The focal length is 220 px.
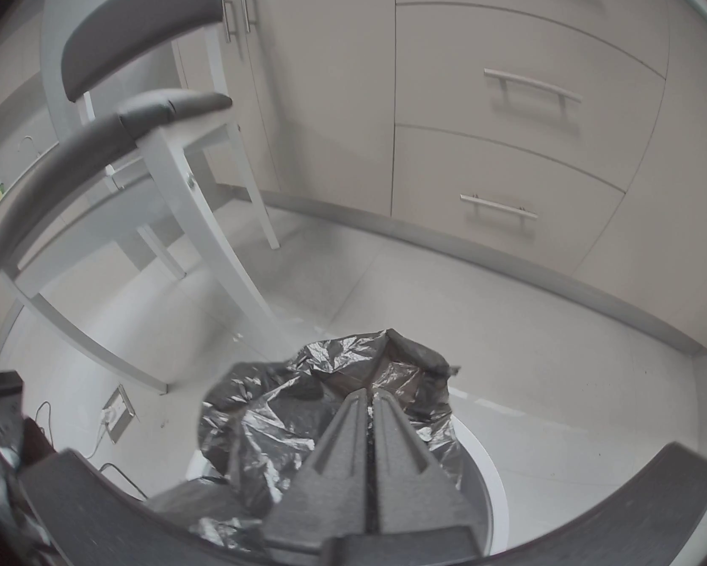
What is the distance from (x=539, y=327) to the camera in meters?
0.409

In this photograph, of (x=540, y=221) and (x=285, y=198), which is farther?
(x=285, y=198)

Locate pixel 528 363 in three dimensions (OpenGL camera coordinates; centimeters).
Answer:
(36.4, -17.2, -36.3)

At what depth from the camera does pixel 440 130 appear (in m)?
0.324

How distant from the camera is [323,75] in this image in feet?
1.099

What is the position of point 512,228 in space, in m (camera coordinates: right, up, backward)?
(0.322, 0.108, -0.374)

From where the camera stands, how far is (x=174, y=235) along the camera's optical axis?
2.438ft

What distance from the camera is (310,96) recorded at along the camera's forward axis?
38.4 centimetres

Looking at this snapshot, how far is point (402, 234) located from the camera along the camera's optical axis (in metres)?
0.622

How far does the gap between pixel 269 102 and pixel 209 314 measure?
0.563 metres

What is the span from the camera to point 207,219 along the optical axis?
0.591ft

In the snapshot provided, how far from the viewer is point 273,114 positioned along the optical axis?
456mm

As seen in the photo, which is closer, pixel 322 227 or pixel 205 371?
pixel 205 371

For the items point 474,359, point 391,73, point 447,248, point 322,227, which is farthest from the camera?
point 322,227

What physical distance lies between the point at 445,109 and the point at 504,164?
141mm

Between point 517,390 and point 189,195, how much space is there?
568 mm

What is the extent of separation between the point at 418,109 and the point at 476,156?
0.436 feet

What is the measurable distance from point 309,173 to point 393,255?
0.324 meters

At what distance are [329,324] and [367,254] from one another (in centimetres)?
23.5

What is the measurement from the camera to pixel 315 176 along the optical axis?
55.0 centimetres

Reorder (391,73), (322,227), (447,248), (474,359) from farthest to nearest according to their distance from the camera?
(322,227), (447,248), (474,359), (391,73)

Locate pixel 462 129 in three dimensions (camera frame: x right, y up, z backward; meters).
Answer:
(0.186, 0.262, -0.300)

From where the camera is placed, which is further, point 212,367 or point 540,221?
point 212,367
